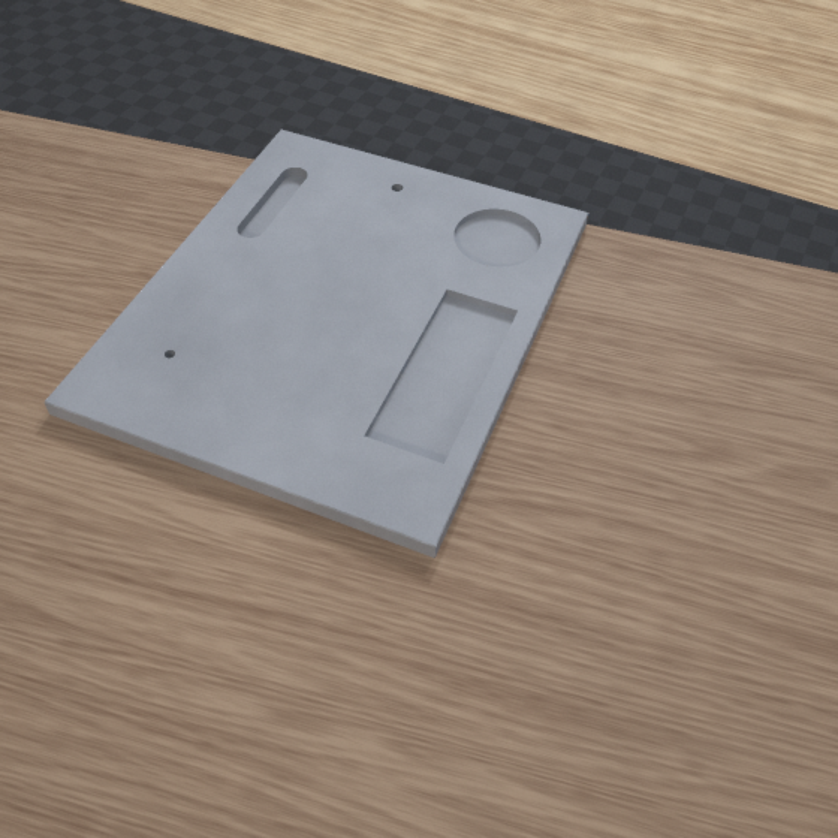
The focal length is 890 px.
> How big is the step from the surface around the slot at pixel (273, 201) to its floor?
Roughly 0.5 cm.
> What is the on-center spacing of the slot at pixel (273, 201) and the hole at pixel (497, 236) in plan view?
Roughly 10.8 cm.
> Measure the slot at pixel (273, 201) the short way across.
Roughly 1.3 cm.
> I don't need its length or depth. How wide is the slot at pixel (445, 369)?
Roughly 3.3 cm.
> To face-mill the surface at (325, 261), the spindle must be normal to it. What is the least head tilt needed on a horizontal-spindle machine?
Roughly 90°.
